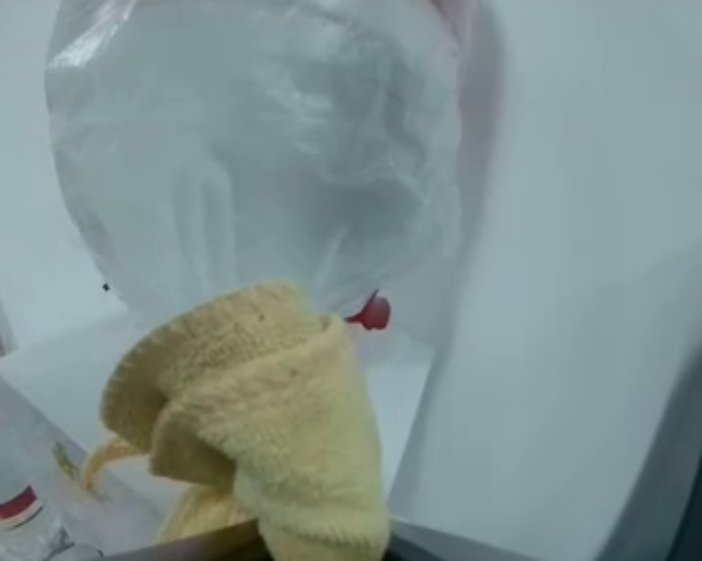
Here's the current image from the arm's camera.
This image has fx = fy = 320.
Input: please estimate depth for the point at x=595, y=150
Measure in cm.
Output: Approx. 26.7 cm.
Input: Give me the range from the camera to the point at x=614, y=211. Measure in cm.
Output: Approx. 26.6 cm.
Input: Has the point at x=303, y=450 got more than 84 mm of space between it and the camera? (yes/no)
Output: No.
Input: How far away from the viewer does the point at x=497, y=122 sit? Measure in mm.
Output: Approx. 288 mm.
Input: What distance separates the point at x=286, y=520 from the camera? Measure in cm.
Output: Approx. 6.1 cm.
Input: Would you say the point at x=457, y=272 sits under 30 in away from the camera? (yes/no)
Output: Yes.
